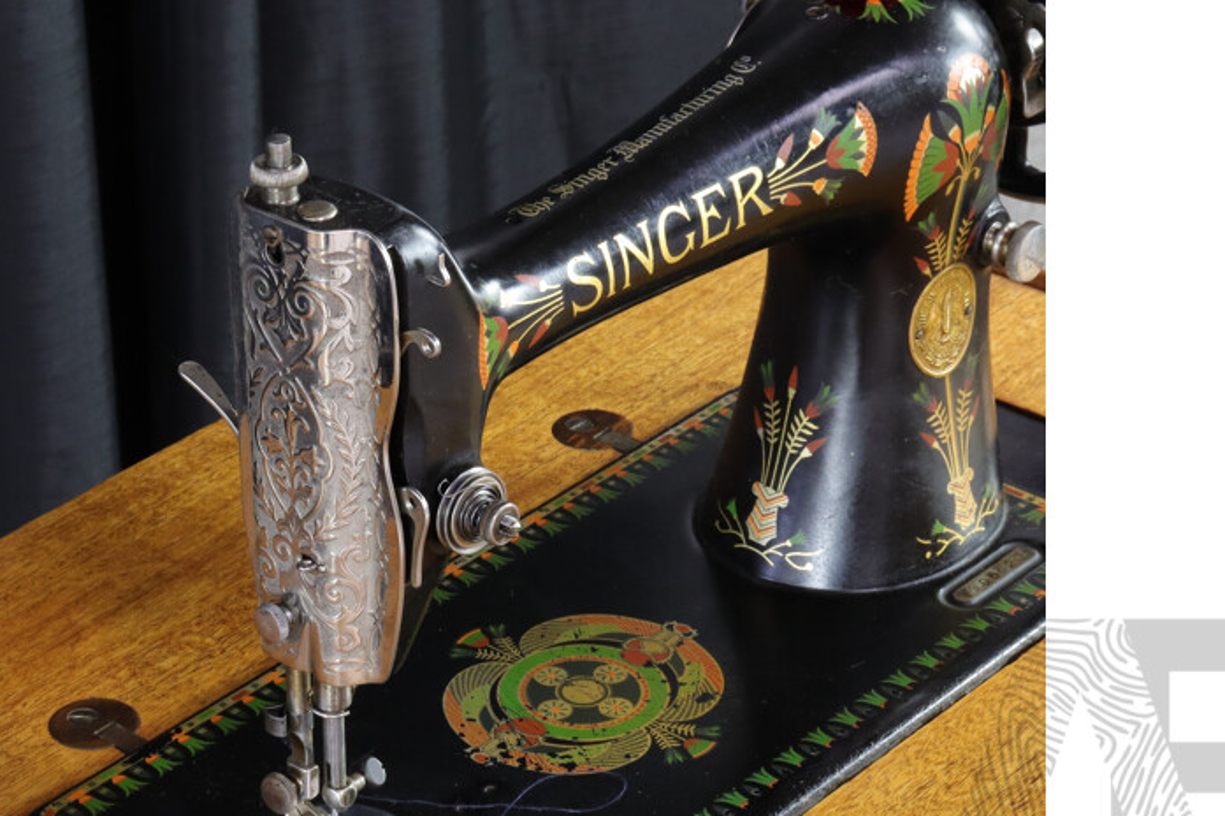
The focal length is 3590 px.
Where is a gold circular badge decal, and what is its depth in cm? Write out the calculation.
Pixel: (942, 320)
Endpoints: (928, 375), (960, 266)
Size in pixels = sqrt((960 - 928)^2 + (375 - 266)^2) = 114 px
Real size: about 3.5 cm
Distance = focal length * real size / size in pixels = 3590 * 3.5 / 114 = 110.2 cm
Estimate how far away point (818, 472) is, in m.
1.110
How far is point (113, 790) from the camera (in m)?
1.027
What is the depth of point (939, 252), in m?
1.089
